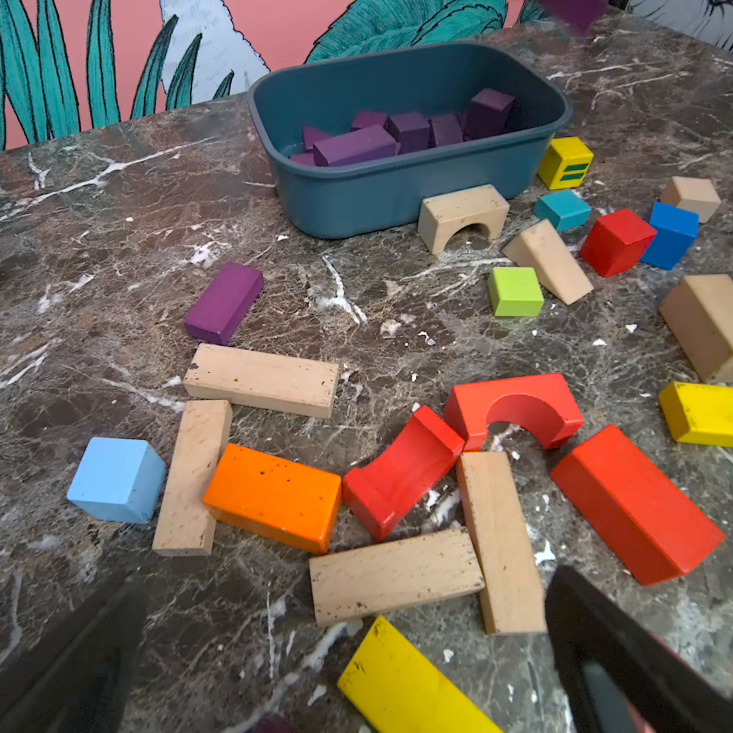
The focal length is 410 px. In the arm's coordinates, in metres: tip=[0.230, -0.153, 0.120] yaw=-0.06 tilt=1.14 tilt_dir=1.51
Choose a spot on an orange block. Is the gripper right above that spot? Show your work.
Orange block: at (274, 498)
Where the gripper would land: (344, 643)
Offset right in the picture: about -0.031 m
Offset up in the picture: about 0.050 m
Picture right, in the arm's axes = (cos(yaw), sin(yaw)) = (cos(-0.06), sin(-0.06)) = (0.998, -0.060)
Picture up, in the arm's axes = (-sin(yaw), cos(yaw)) = (0.060, 0.998)
Move = offset right * picture right + offset up * picture up = -0.031 * (0.998, -0.060) + 0.050 * (0.060, 0.998) = (-0.028, 0.052) m
New position = tip + move = (0.230, -0.153) + (-0.028, 0.052) = (0.202, -0.101) m
Distance to move = sqrt((-0.028)^2 + 0.052^2) = 0.059 m
Lined up (within 0.02 m)? 0.059 >= 0.02, so no
